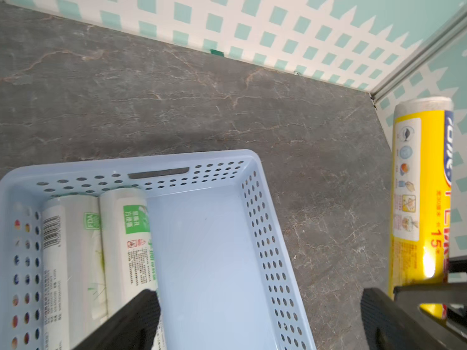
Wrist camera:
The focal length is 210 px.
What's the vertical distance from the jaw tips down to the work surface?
21.8 centimetres

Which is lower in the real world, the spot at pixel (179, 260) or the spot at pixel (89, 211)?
The spot at pixel (179, 260)

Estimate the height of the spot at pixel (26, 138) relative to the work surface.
0.0 centimetres

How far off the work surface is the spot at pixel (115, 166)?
8.0 centimetres

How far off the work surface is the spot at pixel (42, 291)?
4.3 centimetres

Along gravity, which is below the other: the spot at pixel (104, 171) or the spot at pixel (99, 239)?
The spot at pixel (99, 239)

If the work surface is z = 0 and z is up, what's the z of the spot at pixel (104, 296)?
3.9 centimetres

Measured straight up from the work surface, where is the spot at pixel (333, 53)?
5.3 centimetres

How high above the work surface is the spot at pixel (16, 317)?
7.3 centimetres

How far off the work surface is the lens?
31.6 centimetres

